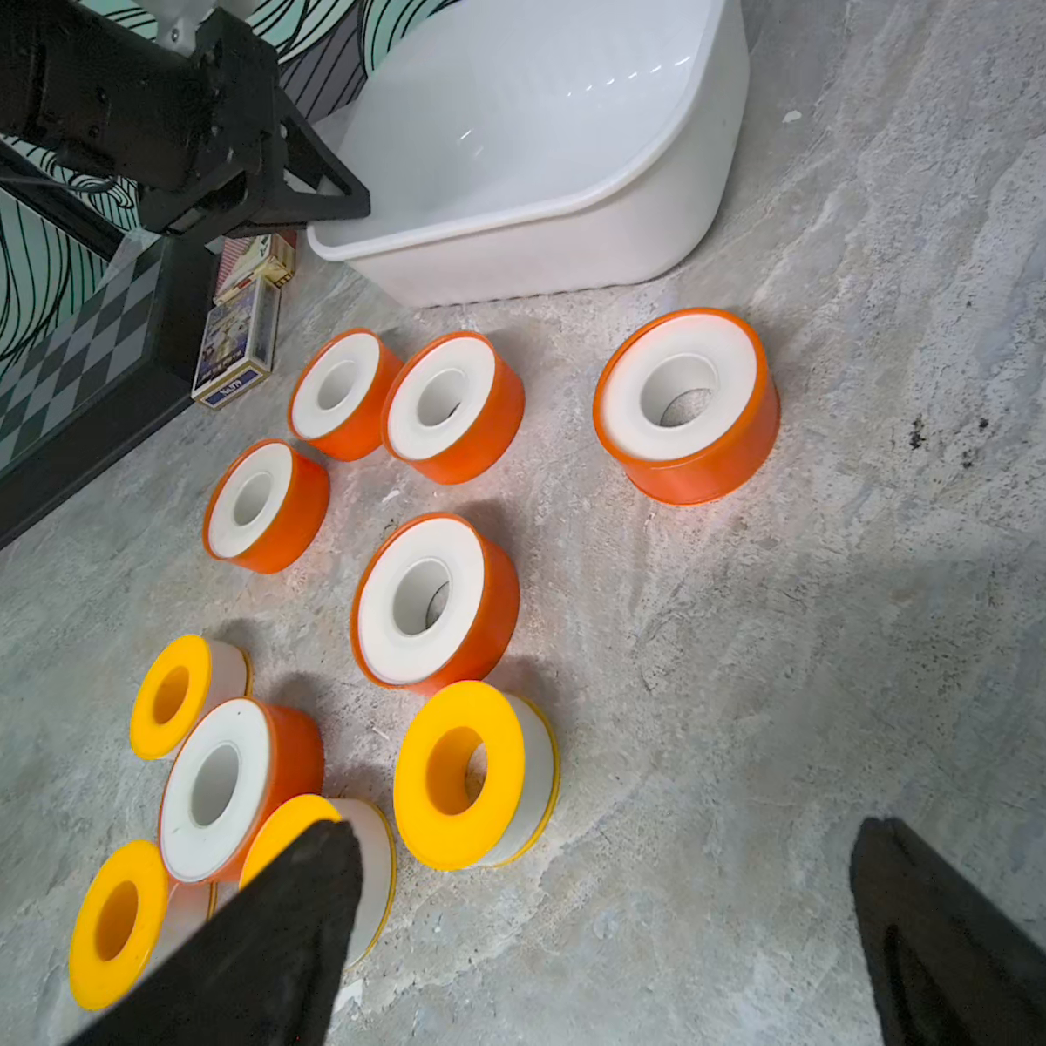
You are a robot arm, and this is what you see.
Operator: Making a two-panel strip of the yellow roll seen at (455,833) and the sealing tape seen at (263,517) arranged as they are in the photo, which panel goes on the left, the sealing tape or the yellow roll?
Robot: the sealing tape
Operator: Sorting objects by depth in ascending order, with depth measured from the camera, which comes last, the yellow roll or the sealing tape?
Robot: the sealing tape
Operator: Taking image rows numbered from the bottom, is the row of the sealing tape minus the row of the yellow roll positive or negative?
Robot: positive
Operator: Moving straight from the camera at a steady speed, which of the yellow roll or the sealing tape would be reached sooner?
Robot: the yellow roll
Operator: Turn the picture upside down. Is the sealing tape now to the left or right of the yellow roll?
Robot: right
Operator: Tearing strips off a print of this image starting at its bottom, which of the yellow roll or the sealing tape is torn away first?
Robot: the yellow roll
